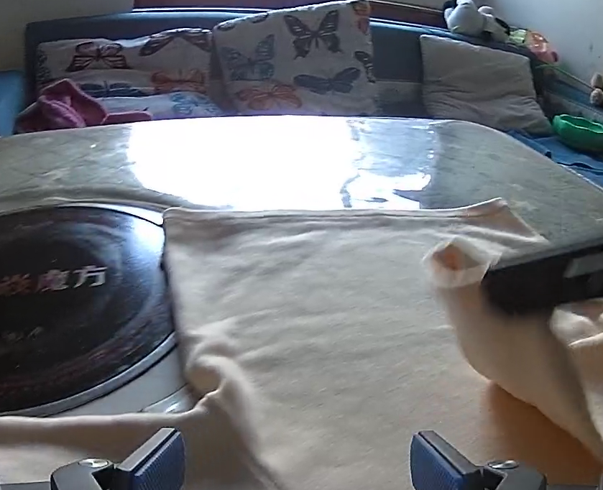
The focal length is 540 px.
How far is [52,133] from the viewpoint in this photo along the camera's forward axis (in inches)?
22.39

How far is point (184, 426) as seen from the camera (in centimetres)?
19.8

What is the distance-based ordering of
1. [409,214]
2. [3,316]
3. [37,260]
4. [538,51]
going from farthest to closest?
[538,51]
[409,214]
[37,260]
[3,316]

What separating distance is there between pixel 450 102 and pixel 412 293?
6.534 ft

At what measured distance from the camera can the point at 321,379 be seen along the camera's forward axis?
245mm

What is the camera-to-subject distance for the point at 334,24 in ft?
6.265

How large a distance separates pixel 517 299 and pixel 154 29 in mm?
1912

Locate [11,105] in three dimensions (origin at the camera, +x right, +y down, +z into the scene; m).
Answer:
(-0.823, -0.425, 1.338)

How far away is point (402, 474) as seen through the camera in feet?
0.648

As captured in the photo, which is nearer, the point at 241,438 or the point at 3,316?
the point at 241,438

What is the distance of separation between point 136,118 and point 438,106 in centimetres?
125.7

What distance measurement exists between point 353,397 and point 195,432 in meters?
0.076

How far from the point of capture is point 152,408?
0.745ft

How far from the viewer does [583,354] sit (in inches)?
10.54

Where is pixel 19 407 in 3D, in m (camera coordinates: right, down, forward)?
(-0.134, 0.073, 0.218)

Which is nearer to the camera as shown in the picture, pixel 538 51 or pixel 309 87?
pixel 309 87

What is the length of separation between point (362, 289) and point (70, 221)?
0.228 metres

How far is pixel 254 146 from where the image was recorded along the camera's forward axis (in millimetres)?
560

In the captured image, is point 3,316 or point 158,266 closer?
point 3,316

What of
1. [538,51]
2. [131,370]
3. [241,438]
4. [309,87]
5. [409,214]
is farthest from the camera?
[538,51]

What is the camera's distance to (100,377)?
9.59 inches

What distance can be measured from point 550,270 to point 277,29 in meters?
1.889

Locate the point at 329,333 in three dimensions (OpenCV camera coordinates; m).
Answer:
(0.015, 0.046, 0.278)
